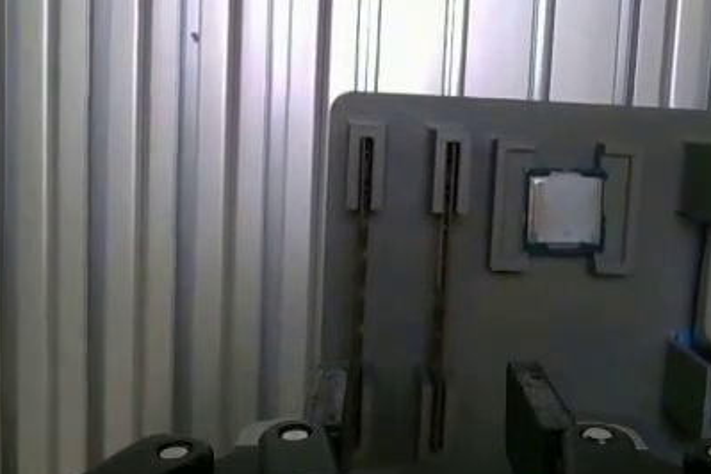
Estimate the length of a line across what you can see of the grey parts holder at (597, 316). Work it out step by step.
Real size ≈ 16.9 cm
Edge pixels: (324, 301), (691, 320)
Apparent size = √((691 - 324)² + (320 - 301)²) = 367 px
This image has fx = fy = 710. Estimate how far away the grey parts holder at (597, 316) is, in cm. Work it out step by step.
Distance = focal length · real size / apparent size = 710 · 16.9 / 367 = 32.7 cm
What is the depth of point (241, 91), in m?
0.315
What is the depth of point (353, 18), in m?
0.314
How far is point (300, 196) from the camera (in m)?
0.320
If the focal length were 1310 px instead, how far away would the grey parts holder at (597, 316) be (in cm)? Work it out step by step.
Distance = focal length · real size / apparent size = 1310 · 16.9 / 367 = 60.3 cm
